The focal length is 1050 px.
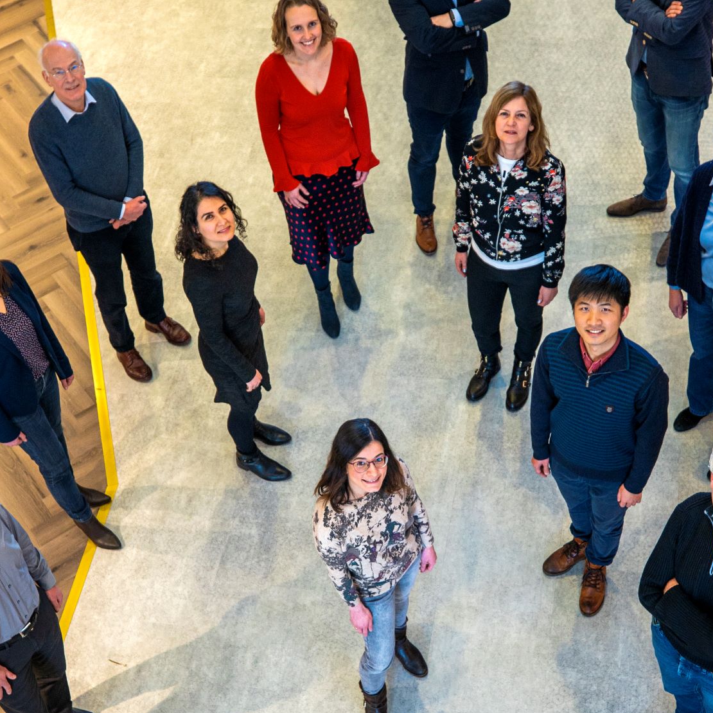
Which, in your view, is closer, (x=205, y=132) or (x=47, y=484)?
(x=47, y=484)

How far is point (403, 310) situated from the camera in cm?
549

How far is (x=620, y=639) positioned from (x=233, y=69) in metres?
4.26

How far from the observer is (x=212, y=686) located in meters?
4.37

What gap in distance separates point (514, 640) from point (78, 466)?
2264 mm

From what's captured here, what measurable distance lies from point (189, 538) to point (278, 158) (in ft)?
5.84

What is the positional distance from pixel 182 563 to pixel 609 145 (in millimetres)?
3326

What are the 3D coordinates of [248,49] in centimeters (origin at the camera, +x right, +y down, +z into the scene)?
(-70, -198, 678)

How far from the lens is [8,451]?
530cm

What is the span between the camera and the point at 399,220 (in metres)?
5.87

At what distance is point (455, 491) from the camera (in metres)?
4.79

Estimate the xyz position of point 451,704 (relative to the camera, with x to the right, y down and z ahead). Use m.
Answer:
(0.38, 1.39, 4.20)

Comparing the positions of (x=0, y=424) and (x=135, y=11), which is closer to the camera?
(x=0, y=424)

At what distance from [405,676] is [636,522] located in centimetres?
122

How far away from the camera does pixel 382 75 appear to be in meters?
6.53

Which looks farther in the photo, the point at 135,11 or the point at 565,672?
the point at 135,11

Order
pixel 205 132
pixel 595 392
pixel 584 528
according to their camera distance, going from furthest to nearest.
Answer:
pixel 205 132, pixel 584 528, pixel 595 392

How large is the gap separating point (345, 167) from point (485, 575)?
6.46 feet

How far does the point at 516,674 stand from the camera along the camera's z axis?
167 inches

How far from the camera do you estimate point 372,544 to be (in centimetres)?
349

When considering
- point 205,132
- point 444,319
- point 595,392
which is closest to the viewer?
point 595,392

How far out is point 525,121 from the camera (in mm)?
4017

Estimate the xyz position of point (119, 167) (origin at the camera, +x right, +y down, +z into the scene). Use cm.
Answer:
(-108, -86, 479)
